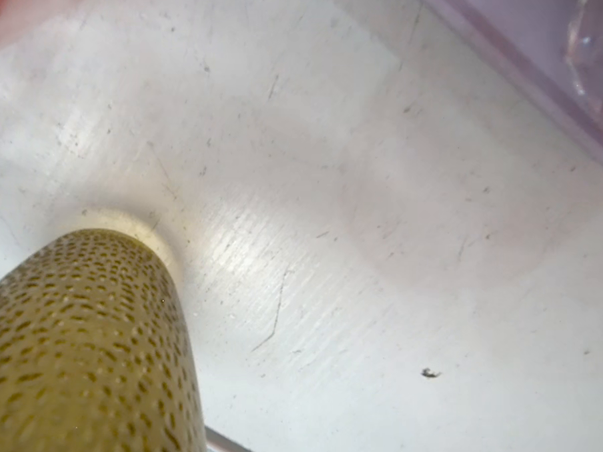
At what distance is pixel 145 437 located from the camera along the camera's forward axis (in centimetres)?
7.1

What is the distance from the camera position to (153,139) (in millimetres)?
139

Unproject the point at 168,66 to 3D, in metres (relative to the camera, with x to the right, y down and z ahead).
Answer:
(-0.040, -0.045, 0.132)

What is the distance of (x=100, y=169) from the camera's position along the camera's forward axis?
139mm

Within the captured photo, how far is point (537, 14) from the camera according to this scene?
143 millimetres

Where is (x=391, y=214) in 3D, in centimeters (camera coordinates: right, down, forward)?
(2.8, -0.3, 16.2)

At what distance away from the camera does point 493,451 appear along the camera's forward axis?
0.710ft

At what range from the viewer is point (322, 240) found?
16.2cm

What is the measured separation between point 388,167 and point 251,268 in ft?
0.182

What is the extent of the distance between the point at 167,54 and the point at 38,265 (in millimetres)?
68

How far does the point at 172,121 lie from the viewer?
138 mm

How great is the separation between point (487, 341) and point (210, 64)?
0.466 ft

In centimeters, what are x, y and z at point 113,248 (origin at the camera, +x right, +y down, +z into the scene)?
(-5.8, 0.6, 12.8)

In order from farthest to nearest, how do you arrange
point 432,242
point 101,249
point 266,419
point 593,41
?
point 266,419 → point 432,242 → point 593,41 → point 101,249

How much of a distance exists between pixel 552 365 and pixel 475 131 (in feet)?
0.330

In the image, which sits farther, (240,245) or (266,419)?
(266,419)

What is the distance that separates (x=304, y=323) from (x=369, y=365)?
0.111 ft

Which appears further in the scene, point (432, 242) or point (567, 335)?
point (567, 335)

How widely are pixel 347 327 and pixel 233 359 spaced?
46 mm

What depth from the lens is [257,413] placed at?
0.622ft

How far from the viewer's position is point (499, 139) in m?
0.158

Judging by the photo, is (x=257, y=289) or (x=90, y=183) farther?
(x=257, y=289)

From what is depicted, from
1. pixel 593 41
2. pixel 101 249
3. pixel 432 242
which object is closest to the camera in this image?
pixel 101 249
